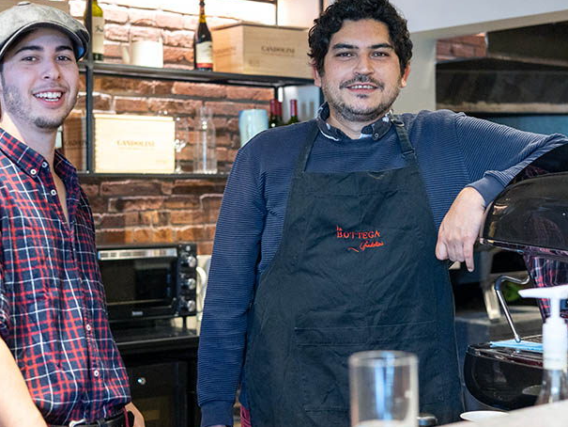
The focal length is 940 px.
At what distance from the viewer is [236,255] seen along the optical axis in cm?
223

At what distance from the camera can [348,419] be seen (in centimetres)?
208

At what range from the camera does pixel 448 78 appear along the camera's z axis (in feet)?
15.5

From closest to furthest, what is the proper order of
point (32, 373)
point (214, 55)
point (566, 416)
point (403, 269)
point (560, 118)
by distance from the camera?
point (566, 416) → point (32, 373) → point (403, 269) → point (214, 55) → point (560, 118)

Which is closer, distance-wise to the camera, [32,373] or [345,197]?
[32,373]

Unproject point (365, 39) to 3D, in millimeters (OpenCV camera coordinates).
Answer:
(198, -420, 2278)

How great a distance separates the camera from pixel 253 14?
4704 millimetres

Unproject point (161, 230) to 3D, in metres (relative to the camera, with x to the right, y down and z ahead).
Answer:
(-0.58, 0.08, 4.43)

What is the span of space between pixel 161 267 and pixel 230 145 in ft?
3.35

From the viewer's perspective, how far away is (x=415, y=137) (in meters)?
2.28

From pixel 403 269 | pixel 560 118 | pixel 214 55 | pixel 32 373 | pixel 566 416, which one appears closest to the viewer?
pixel 566 416

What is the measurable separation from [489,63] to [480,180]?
289cm

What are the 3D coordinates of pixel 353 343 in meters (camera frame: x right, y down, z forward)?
(0.16, 0.29, 2.10)

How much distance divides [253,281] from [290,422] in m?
0.35

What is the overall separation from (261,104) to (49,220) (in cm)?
301

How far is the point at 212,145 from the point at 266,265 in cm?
220

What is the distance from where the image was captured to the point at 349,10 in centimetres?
230

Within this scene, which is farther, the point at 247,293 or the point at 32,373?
the point at 247,293

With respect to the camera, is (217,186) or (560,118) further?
(560,118)

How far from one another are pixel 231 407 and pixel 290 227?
0.46 m

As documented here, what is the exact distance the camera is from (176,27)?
4.41 m

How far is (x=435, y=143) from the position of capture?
2.27 metres

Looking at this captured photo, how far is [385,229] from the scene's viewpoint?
2.18 meters
